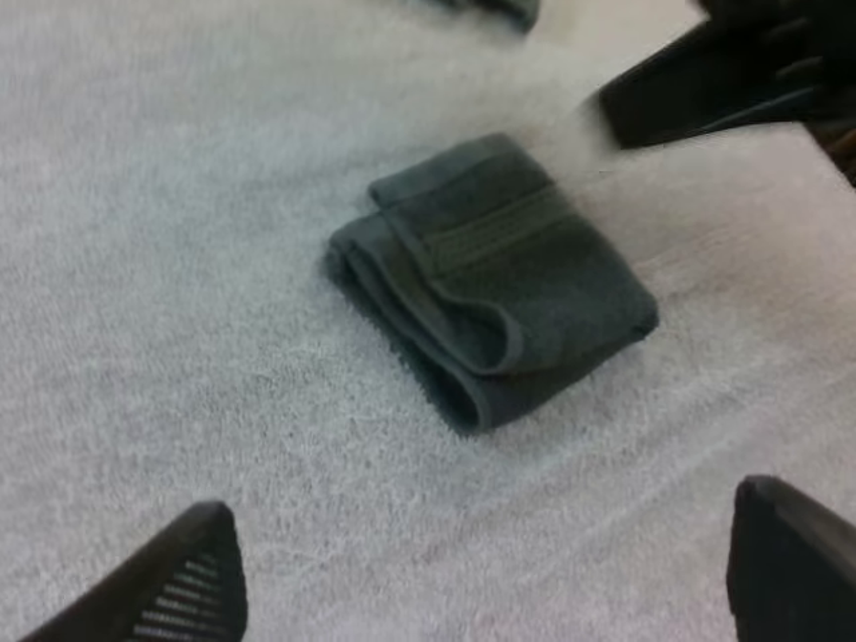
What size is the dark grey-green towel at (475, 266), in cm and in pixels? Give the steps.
Physical size ~ 13.1 cm
Opposite edges: (400, 174), (570, 382)
Apparent size = sqrt((570 - 400)**2 + (382 - 174)**2) = 269 px
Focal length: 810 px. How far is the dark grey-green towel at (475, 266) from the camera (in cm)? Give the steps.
Depth = focal length * physical size / apparent size = 810 * 13.1 / 269 = 39.4 cm
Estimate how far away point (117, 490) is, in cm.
28.7
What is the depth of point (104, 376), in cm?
30.6
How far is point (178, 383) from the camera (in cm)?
31.4
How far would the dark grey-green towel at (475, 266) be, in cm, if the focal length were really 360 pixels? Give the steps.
Depth = focal length * physical size / apparent size = 360 * 13.1 / 269 = 17.5 cm
